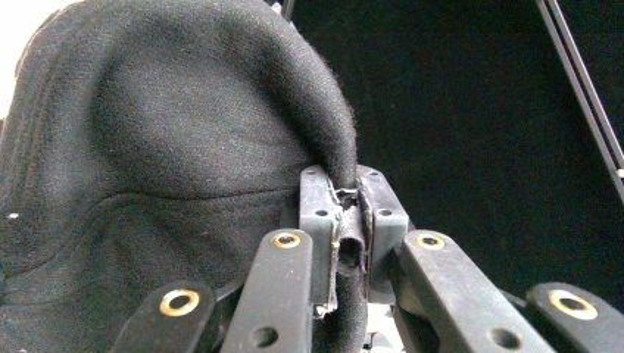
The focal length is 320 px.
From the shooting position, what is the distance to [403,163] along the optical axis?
51.26 inches

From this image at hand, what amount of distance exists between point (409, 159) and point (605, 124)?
1.929ft

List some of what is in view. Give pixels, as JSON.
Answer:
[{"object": "bag", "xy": [184, 169]}]

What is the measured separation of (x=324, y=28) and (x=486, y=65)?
2.425ft

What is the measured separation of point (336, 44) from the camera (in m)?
1.44

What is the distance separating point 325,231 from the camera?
0.08 meters

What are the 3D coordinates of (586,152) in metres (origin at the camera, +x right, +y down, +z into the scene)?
(0.795, -0.071, 0.918)

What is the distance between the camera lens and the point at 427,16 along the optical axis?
117.4 centimetres

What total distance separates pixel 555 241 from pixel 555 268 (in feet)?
0.29

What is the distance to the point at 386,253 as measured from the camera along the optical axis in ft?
0.27

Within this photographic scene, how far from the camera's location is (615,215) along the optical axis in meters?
0.90

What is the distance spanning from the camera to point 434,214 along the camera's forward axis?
1.24m

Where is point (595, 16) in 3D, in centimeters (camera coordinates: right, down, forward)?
(77.6, -43.9, 87.2)

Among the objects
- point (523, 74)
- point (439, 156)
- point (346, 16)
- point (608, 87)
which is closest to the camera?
point (608, 87)

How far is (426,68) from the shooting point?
1197 millimetres

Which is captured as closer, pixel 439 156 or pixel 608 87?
pixel 608 87

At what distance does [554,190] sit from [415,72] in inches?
24.25

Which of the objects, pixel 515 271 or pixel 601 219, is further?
pixel 515 271
